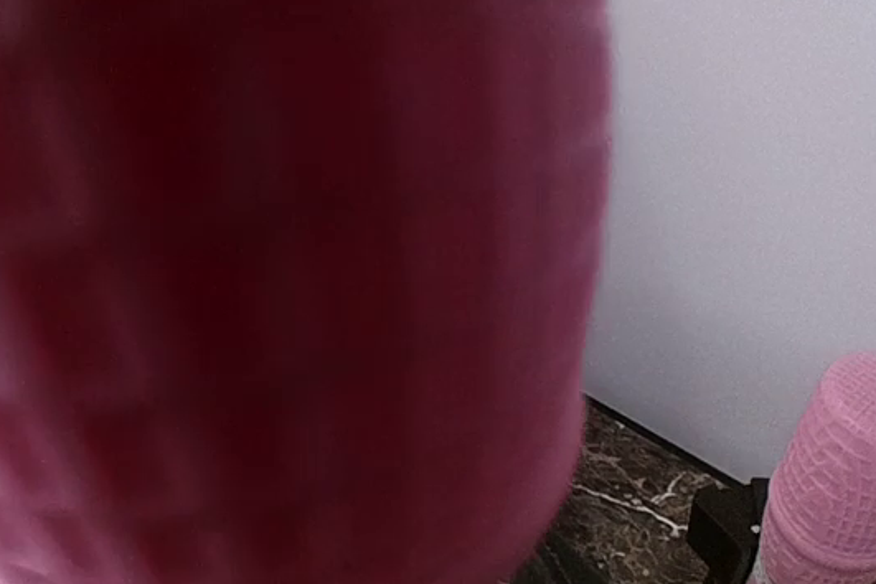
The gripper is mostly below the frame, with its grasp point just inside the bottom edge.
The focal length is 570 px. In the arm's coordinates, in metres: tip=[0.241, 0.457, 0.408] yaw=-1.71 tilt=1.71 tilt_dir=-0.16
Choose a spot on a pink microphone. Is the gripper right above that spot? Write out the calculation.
Pink microphone: at (809, 525)
Where the gripper would land: below the image
Gap right in the image ≈ 0.103 m
Gap up in the image ≈ -0.002 m
Image right, in the arm's axes = (cos(yaw), sin(yaw)) = (cos(-1.71), sin(-1.71)) = (-0.139, -0.990)
Image up, in the arm's axes = (-sin(yaw), cos(yaw)) = (0.990, -0.139)
Move = gap right · image right + gap up · image up = 0.103 · (-0.139, -0.990) + (-0.002) · (0.990, -0.139) = (-0.016, -0.102) m
Goal = tip + move = (0.241, 0.457) + (-0.016, -0.102) = (0.225, 0.355) m
Length of the move = √((-0.016)² + (-0.102)²) = 0.103 m
Lined up (within 0.02 m)? 0.103 ≥ 0.02, so no
